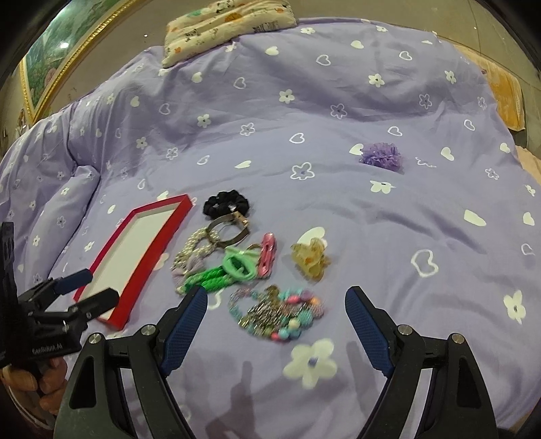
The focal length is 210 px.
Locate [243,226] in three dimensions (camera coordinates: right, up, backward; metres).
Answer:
(-0.045, 0.008, -0.293)

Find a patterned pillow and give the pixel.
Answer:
(230, 24)

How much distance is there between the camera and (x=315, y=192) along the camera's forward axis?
315 mm

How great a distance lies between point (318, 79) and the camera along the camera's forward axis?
1.367 feet

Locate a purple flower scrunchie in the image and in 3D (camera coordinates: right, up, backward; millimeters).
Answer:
(381, 155), at (183, 131, -306)

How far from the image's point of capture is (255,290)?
0.222 meters

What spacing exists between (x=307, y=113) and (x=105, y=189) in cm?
77.9

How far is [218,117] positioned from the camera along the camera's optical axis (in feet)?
1.698

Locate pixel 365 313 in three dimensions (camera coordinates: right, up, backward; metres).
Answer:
(0.042, -0.038, -0.086)

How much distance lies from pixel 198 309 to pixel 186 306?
0.47 inches

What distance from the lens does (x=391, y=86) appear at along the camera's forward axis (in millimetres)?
364

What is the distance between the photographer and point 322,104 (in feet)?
1.476

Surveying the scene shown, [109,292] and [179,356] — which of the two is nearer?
[179,356]

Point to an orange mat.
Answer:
(507, 94)

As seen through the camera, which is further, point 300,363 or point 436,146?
point 436,146

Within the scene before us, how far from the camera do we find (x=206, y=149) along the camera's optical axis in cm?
52.6

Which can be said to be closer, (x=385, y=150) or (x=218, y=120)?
(x=385, y=150)

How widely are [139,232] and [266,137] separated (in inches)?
15.05

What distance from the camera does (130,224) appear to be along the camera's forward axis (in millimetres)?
441

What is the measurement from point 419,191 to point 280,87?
0.440 metres
